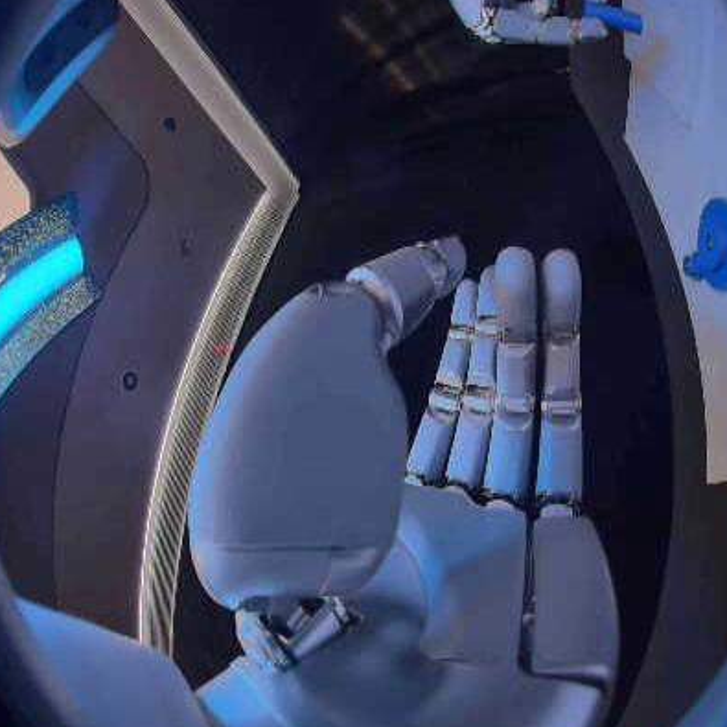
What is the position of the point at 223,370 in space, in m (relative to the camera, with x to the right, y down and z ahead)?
(-0.882, 0.048, 1.452)

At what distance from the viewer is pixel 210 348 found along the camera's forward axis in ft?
4.64

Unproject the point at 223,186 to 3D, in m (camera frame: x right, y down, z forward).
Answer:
(-0.977, -0.926, 1.386)

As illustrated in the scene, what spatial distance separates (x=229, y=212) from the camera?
144.5cm

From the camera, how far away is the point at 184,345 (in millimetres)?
1331

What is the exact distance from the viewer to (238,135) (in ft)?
4.55

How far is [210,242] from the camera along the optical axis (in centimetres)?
138.2

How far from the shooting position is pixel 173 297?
1.25 meters

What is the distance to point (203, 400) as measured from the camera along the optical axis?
1392 millimetres

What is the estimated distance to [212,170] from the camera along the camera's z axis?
130.5 centimetres

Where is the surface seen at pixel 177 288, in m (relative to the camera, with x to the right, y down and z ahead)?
(-1.136, -0.337, 1.262)

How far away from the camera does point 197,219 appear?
1.30 m

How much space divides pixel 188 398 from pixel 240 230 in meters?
0.94
